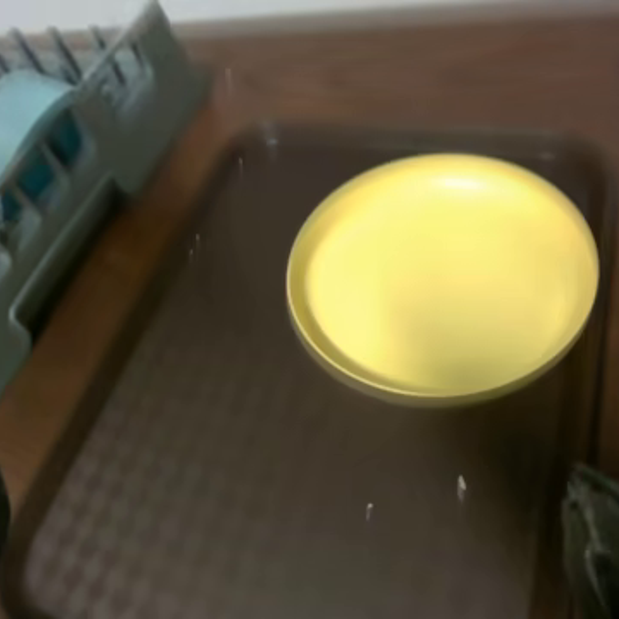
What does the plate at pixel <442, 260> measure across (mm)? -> 183
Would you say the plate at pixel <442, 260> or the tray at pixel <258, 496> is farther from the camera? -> plate
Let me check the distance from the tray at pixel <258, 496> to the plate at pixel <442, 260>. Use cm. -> 18.8
